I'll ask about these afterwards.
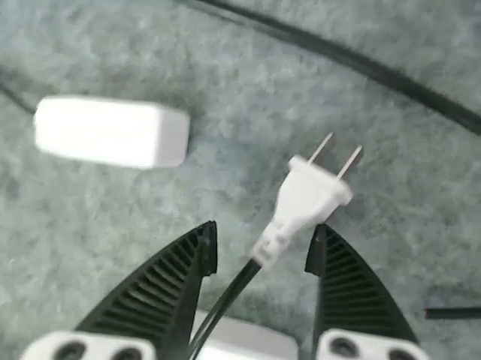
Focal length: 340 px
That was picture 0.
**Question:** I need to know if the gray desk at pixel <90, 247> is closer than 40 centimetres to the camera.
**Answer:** yep

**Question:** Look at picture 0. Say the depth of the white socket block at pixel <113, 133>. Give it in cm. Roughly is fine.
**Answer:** 12 centimetres

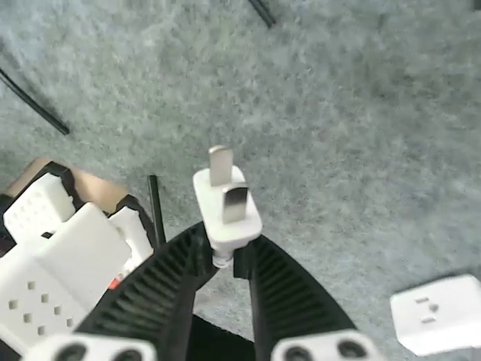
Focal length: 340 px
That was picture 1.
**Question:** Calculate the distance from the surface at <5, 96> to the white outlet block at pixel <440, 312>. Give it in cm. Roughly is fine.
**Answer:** 27 centimetres

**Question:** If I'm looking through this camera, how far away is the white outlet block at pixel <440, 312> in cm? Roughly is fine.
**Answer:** 18 centimetres

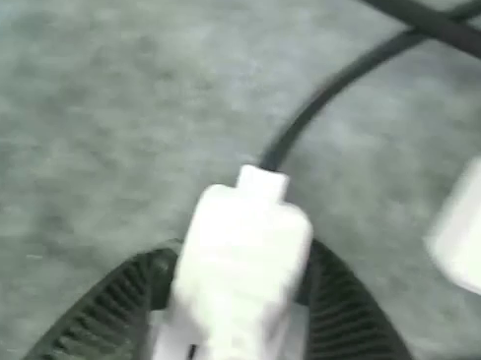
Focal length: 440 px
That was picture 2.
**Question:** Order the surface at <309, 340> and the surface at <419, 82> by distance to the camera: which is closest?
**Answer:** the surface at <309, 340>

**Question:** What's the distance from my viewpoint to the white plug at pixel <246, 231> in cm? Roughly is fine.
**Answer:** 10 centimetres

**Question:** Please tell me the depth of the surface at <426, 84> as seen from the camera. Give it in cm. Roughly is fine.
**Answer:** 11 centimetres

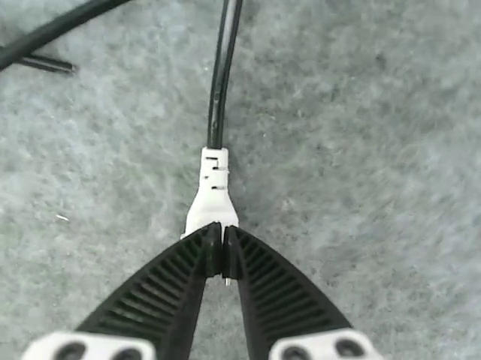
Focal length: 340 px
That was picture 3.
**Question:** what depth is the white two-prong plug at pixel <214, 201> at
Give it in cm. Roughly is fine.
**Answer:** 13 centimetres

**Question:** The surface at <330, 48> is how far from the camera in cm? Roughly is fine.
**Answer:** 12 centimetres

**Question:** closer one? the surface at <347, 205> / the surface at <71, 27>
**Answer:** the surface at <71, 27>

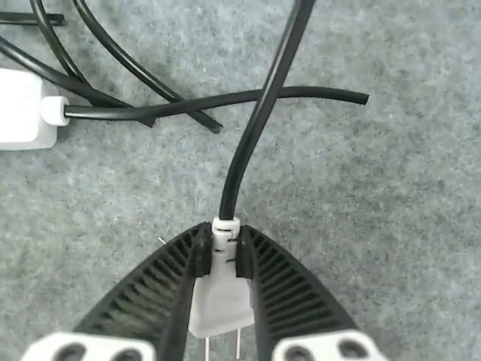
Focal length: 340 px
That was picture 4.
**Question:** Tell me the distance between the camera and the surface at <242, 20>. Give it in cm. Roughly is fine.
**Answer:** 16 centimetres

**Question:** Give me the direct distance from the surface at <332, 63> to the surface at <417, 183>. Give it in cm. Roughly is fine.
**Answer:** 7 centimetres

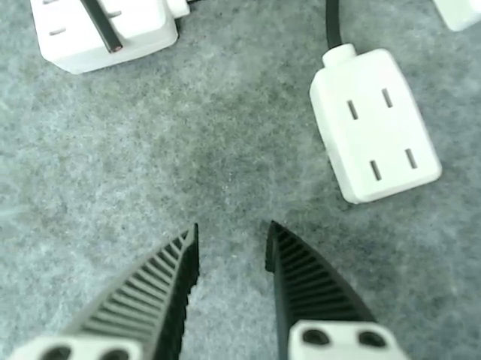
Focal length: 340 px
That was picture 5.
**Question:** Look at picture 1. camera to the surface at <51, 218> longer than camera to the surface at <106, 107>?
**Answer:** yep

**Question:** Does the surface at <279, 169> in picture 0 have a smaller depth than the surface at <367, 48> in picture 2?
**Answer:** nope

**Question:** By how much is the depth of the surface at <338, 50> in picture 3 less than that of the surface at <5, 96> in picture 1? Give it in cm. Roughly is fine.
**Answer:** 8 centimetres

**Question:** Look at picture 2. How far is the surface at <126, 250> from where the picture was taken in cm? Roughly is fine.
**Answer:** 13 centimetres

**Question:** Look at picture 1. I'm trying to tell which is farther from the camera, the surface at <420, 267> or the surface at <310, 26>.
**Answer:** the surface at <420, 267>

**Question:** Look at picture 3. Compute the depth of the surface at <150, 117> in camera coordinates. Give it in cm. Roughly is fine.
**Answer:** 12 centimetres

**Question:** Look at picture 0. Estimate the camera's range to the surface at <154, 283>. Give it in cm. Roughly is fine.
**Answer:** 9 centimetres

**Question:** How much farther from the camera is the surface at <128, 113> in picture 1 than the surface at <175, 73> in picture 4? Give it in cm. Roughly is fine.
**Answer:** 3 centimetres

